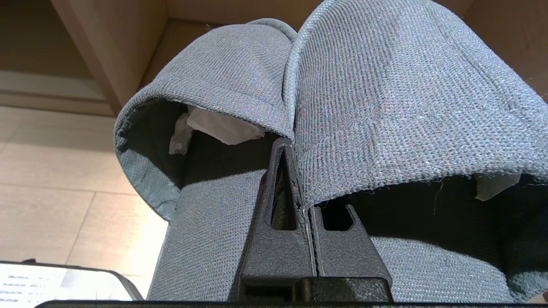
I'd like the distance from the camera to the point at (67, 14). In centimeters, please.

57.3 cm

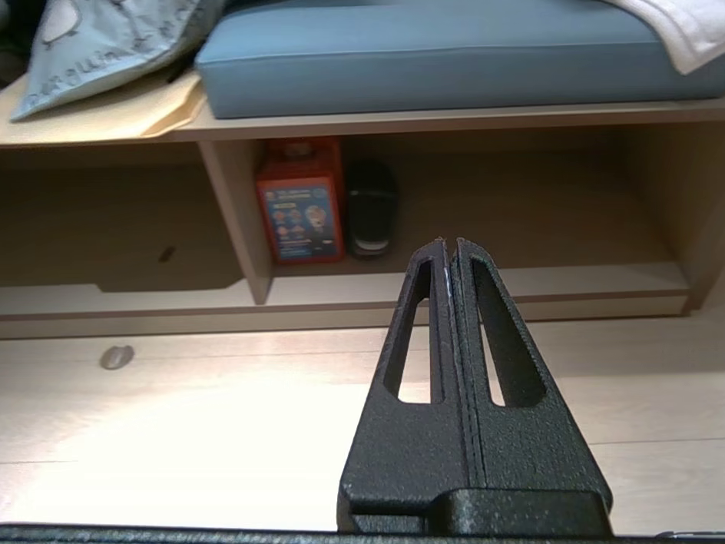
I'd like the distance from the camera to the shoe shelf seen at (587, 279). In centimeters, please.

90.0 cm

